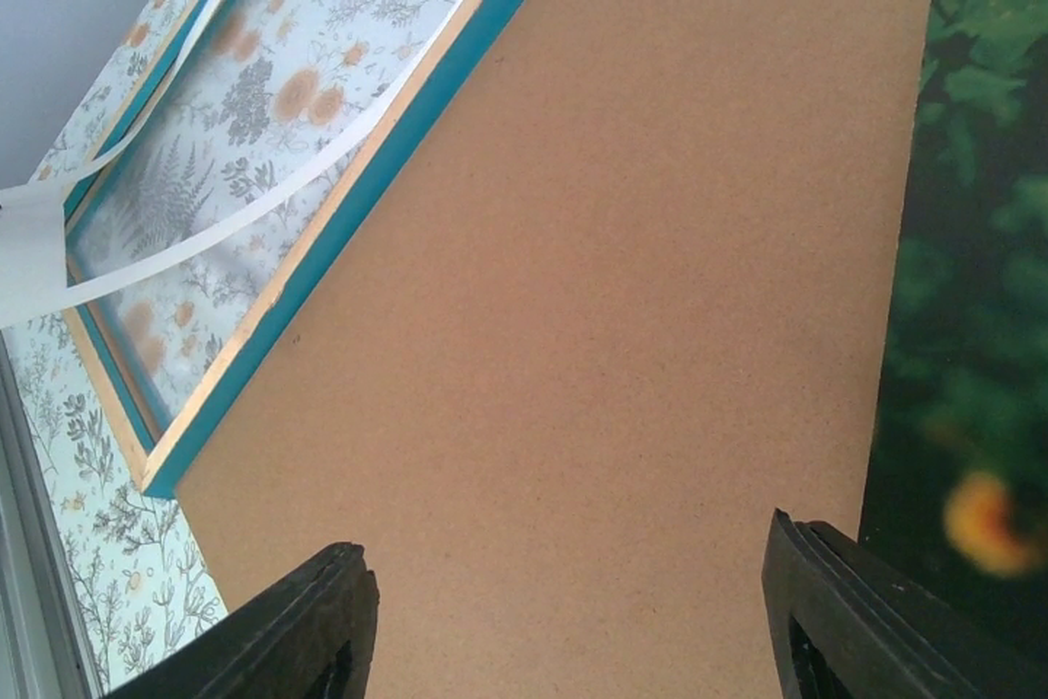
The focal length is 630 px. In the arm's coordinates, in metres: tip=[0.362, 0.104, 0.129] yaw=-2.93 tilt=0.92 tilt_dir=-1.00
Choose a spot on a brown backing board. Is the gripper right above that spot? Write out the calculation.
Brown backing board: at (568, 377)
Where the gripper would land: (736, 597)
Error right in the picture ≈ -0.055 m
Error up in the picture ≈ 0.080 m
Picture right, in the arm's axes = (cos(yaw), sin(yaw)) = (cos(-2.93), sin(-2.93)) = (-0.978, -0.210)
Picture up, in the arm's axes = (-sin(yaw), cos(yaw)) = (0.210, -0.978)
Move = error right × picture right + error up × picture up = -0.055 × (-0.978, -0.210) + 0.080 × (0.210, -0.978) = (0.071, -0.067) m
New position = tip + move = (0.362, 0.104) + (0.071, -0.067) = (0.433, 0.037) m
Distance to move = √(0.071² + (-0.067)²) = 0.098 m
Lined up (within 0.02 m)? 0.098 ≥ 0.02, so no
